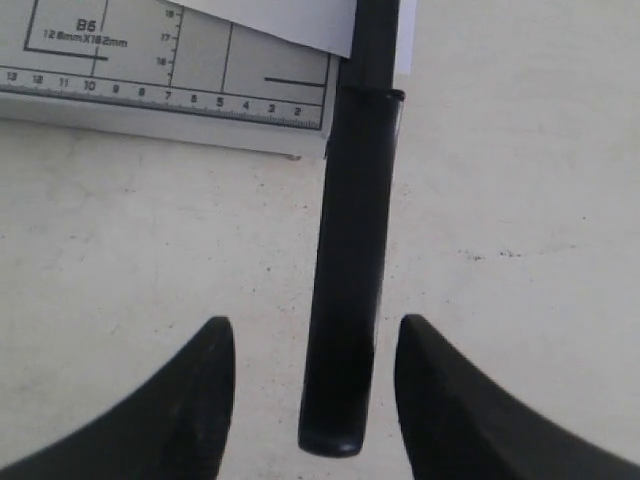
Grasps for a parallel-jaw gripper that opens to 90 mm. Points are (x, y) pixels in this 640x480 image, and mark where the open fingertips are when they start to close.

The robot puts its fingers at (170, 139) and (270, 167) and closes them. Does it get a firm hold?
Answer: No

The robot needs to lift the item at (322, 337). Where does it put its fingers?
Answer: [[281, 260], [409, 276]]

